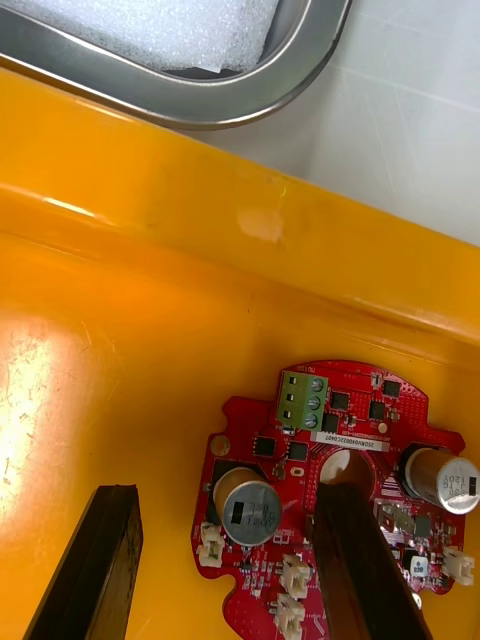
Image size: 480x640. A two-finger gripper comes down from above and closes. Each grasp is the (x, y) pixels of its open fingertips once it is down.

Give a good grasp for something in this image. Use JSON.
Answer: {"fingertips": [[247, 395], [344, 400]]}

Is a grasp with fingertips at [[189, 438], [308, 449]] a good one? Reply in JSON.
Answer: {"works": false, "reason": "slips"}

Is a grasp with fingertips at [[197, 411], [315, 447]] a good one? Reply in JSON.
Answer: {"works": false, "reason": "slips"}

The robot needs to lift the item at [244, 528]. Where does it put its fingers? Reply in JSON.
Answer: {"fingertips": [[183, 540], [292, 452]]}

